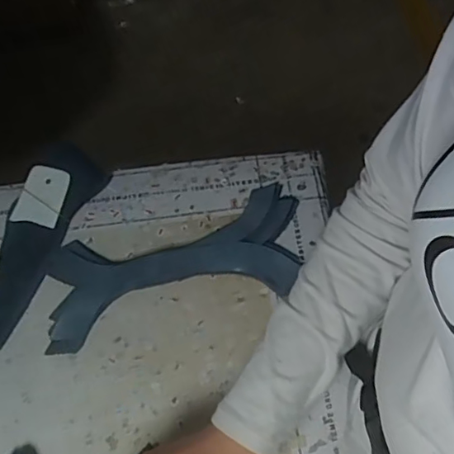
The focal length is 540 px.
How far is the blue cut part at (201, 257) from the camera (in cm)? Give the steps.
Opposite edges: (48, 333), (301, 263)
True span ≈ 26.3 cm
Span in the image = √((301 − 48)² + (333 − 263)²) = 263 px
Depth = focal length × true span / span in the image = 540 × 26.3 / 263 = 54.0 cm
